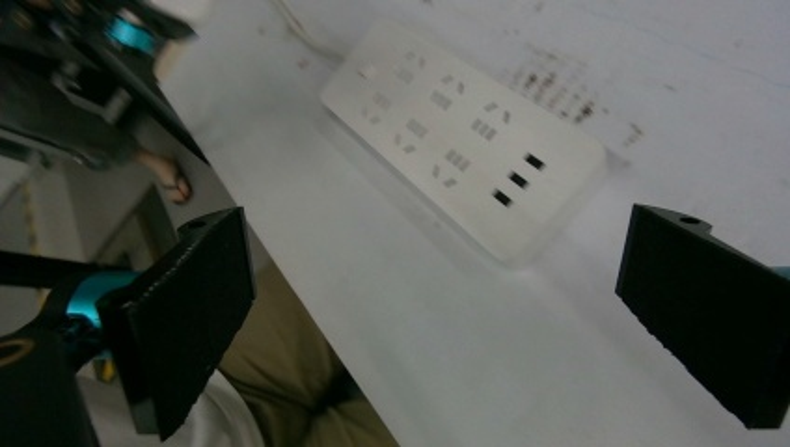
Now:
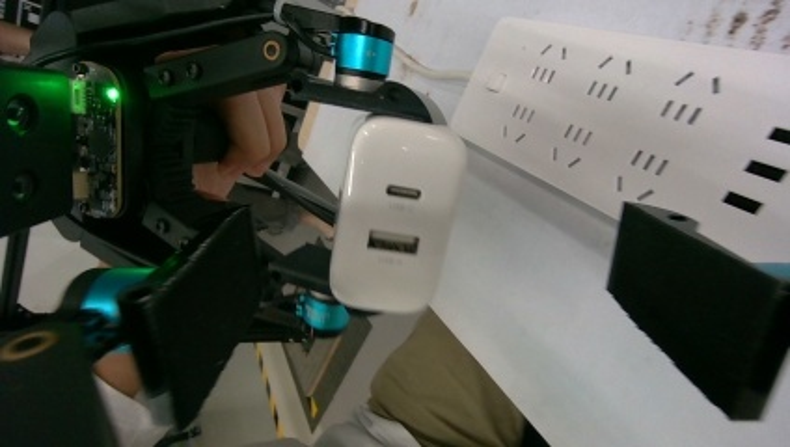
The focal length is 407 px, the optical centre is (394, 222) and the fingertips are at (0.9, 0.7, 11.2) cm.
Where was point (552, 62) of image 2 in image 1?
[412, 67]
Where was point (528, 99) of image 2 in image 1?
[387, 91]
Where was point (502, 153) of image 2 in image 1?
[357, 129]
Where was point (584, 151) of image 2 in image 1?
[418, 143]
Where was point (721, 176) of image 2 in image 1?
[496, 178]
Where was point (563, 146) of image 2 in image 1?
[405, 135]
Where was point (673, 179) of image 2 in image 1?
[470, 176]
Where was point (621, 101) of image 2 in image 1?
[451, 112]
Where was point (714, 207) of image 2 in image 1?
[488, 198]
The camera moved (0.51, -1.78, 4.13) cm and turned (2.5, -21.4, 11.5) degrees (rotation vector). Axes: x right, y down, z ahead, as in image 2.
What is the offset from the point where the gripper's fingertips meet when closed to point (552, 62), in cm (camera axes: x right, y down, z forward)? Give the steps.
In image 1: (412, 67)
Lens distortion: small, but there's too little parallax to triangulate reliably
Depth ≈ 24.2 cm
Right of the camera = (x − centre x) × depth ÷ focal length = (552 − 394) × 24.2 ÷ 407 = 9.4 cm
Down from the camera = (y − centre y) × depth ÷ focal length = (62 − 222) × 24.2 ÷ 407 = -9.5 cm
Offset = (right, down, depth) − fingertips = (9.4, -9.5, 24.2) − (0.9, 0.7, 11.2) = (8.5, -10.2, 13.0) cm
Would the fingertips close on that exact spot? no
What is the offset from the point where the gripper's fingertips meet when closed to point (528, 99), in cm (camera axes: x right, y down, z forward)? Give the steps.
In image 1: (387, 91)
Lens distortion: small, but there's too little parallax to triangulate reliably
Depth ≈ 25.2 cm
Right of the camera = (x − centre x) × depth ÷ focal length = (528 − 394) × 25.2 ÷ 407 = 8.3 cm
Down from the camera = (y − centre y) × depth ÷ focal length = (99 − 222) × 25.2 ÷ 407 = -7.6 cm
Offset = (right, down, depth) − fingertips = (8.3, -7.6, 25.2) − (0.9, 0.7, 11.2) = (7.4, -8.3, 14.0) cm
Would the fingertips close on that exact spot? no
